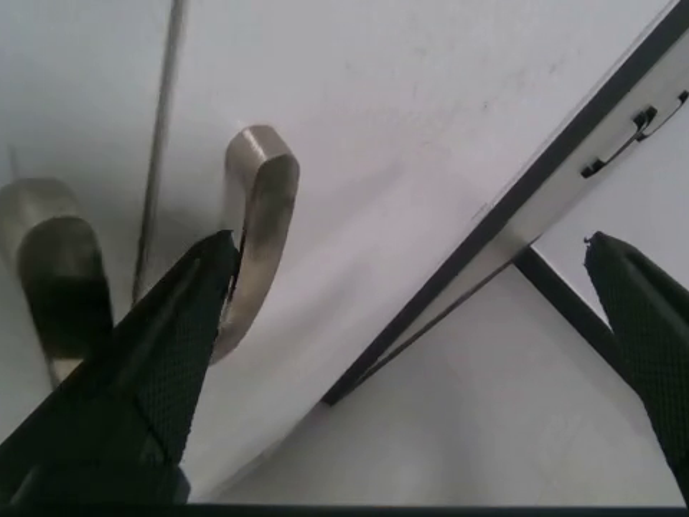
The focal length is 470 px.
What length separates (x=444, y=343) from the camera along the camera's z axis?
1068mm

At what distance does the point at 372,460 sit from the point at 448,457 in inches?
6.76

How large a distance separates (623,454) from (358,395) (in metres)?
0.734

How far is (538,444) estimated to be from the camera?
1012 mm

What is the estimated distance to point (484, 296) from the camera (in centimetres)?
121.5

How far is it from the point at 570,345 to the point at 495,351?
289mm

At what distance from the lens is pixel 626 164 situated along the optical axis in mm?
1050

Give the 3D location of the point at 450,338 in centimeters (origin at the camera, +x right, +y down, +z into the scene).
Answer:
(24.9, 18.8, 108.2)

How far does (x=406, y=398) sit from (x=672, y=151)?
802mm

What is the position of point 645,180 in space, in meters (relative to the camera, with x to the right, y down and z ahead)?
(0.705, -0.184, 1.039)

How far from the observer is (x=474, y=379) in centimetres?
104.2

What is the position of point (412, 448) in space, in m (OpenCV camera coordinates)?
(0.132, 0.367, 0.883)

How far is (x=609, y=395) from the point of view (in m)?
1.203

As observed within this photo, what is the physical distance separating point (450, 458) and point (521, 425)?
22.8 cm

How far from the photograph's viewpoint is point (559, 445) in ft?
3.388

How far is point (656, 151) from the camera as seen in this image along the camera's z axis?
3.294 feet

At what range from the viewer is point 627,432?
115.3 cm
